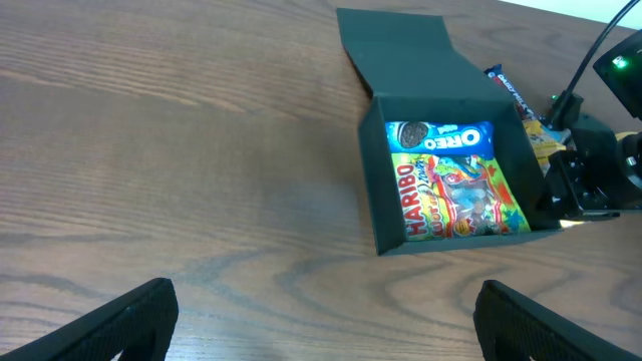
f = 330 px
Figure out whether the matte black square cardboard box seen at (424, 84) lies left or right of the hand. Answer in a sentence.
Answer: With the gripper as reference, the matte black square cardboard box seen at (424, 84) sits to the right.
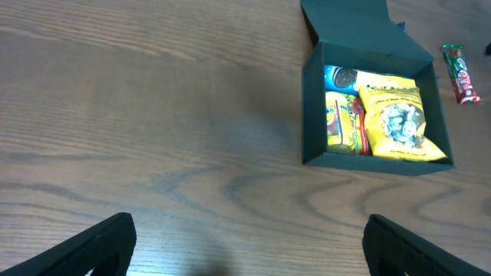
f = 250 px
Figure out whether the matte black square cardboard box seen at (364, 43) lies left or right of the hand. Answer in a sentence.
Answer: With the gripper as reference, the matte black square cardboard box seen at (364, 43) sits to the right.
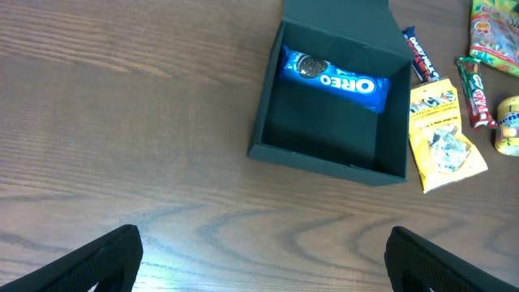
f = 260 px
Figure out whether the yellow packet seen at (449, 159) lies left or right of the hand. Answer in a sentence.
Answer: With the gripper as reference, the yellow packet seen at (449, 159) sits to the right.
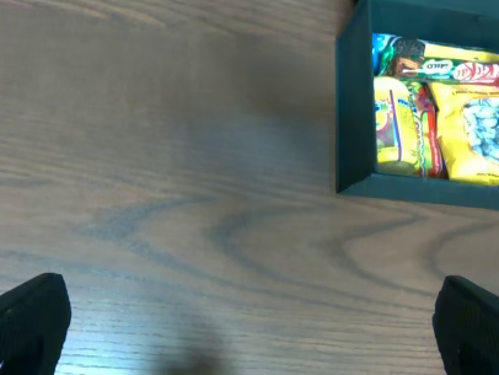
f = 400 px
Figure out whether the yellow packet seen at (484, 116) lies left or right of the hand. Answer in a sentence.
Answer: With the gripper as reference, the yellow packet seen at (484, 116) sits to the right.
